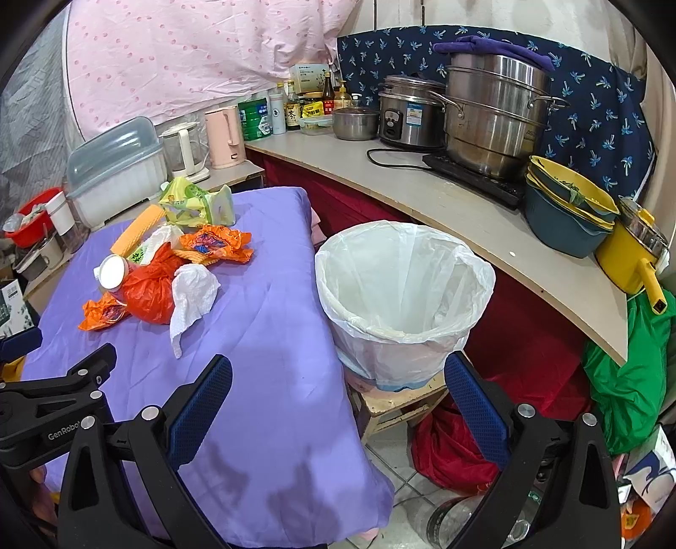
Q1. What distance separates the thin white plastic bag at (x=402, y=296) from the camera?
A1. 52.5 centimeters.

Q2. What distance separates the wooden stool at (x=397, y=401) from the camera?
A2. 47.8 centimeters.

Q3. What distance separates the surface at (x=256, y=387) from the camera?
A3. 26.8 centimeters.

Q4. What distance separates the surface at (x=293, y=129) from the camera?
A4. 104.5 centimeters.

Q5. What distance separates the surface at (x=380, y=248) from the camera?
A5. 47.5 centimeters.

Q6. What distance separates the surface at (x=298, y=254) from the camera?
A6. 43.6 centimeters.

